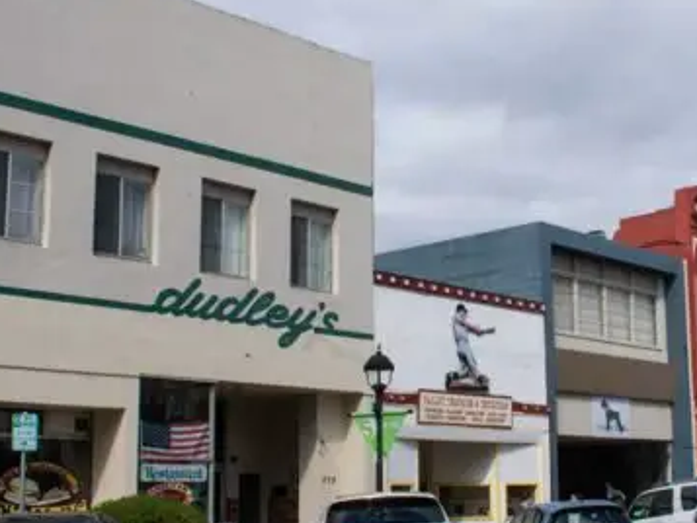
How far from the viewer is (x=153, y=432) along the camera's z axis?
21.9m

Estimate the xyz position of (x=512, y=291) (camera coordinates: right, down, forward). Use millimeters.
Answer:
(3926, 724, 30889)

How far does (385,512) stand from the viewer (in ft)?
48.6

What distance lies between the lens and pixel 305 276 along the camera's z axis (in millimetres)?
24941

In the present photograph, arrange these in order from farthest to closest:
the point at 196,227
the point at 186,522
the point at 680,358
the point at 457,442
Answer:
1. the point at 680,358
2. the point at 457,442
3. the point at 196,227
4. the point at 186,522

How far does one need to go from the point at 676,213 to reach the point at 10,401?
21477 millimetres

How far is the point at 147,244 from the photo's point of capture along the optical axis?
2240 cm

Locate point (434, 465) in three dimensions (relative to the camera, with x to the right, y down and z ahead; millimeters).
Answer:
(1915, 4551, 28761)

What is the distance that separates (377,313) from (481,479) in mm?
5035

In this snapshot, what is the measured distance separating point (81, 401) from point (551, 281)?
542 inches

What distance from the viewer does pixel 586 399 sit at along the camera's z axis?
103 ft

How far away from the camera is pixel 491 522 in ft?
93.0

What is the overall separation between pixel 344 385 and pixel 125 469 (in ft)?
17.3

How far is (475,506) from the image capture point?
93.8 ft

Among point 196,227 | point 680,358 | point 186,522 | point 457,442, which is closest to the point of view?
point 186,522

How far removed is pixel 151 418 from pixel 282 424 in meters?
5.12

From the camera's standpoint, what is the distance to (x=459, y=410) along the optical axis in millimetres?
27320

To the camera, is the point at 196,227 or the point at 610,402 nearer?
the point at 196,227

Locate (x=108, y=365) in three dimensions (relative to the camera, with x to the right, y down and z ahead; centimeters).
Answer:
(-388, 169, 2120)

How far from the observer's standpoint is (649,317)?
3477 cm

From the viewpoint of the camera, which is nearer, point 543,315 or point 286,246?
point 286,246

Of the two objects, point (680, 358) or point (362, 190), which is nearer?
point (362, 190)

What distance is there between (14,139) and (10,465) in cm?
508
